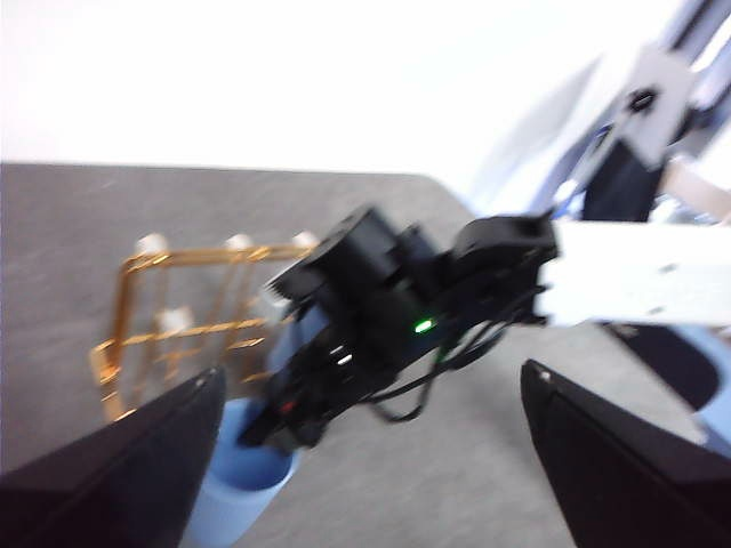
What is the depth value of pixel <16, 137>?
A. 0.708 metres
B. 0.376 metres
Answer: A
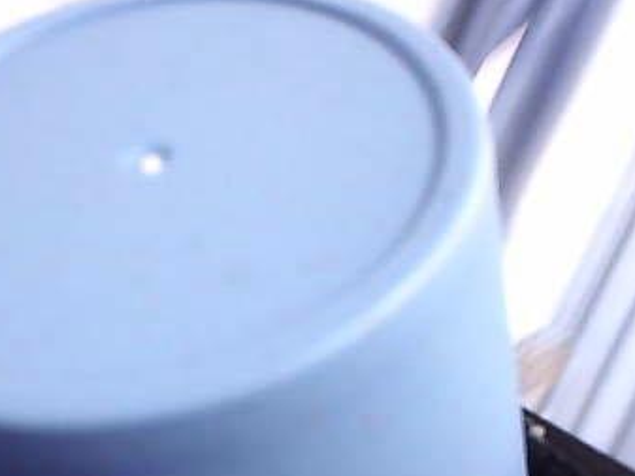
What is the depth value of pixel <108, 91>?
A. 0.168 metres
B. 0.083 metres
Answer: B
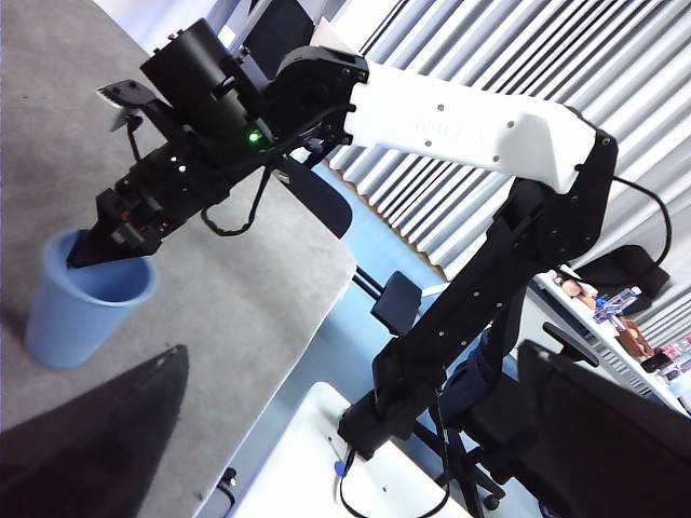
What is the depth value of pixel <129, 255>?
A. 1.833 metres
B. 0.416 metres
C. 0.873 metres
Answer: B
